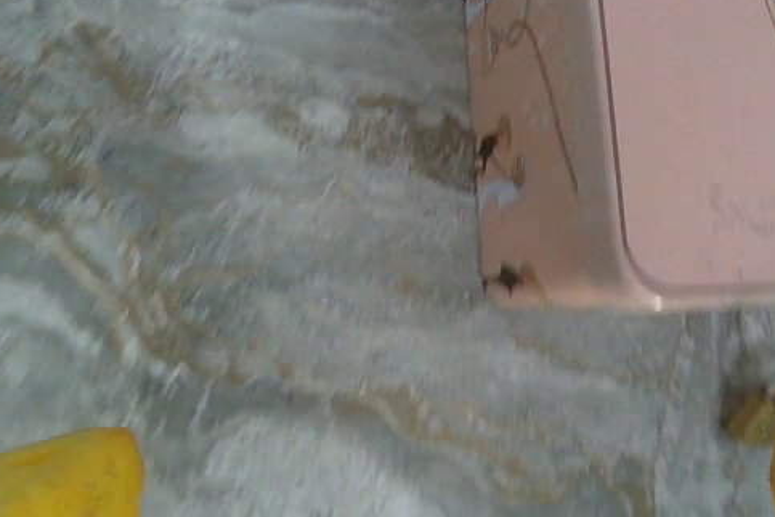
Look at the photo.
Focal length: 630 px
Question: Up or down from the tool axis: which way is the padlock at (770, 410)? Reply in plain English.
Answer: For pointing at the padlock at (770, 410), the required vertical shift in the gripper frame is down.

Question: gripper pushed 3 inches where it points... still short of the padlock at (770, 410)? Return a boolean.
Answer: true

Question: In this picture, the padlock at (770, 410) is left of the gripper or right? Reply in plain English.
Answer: Horizontally, the padlock at (770, 410) is offset from the gripper to the right.

